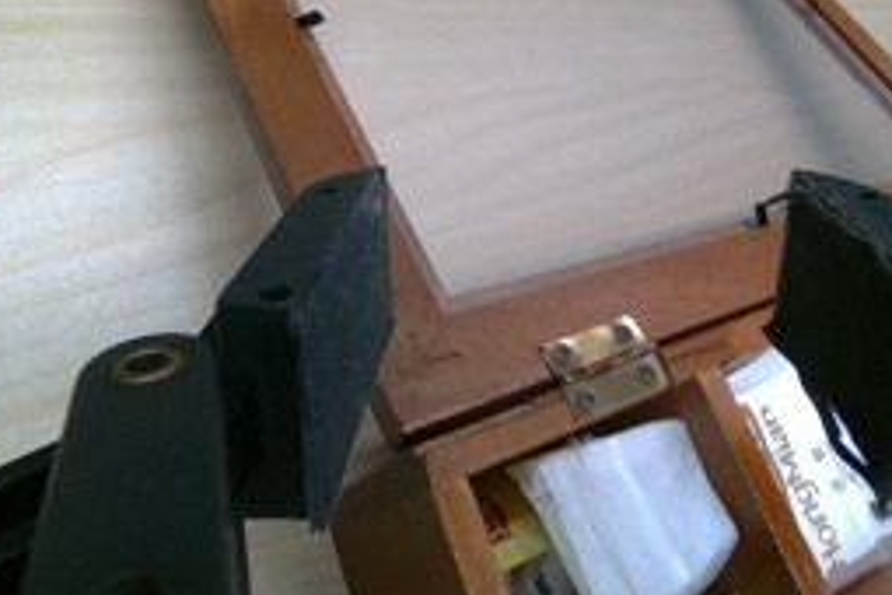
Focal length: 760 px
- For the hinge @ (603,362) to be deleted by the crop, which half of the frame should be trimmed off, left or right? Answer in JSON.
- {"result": "right"}
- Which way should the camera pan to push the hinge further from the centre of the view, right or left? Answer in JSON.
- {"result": "left"}
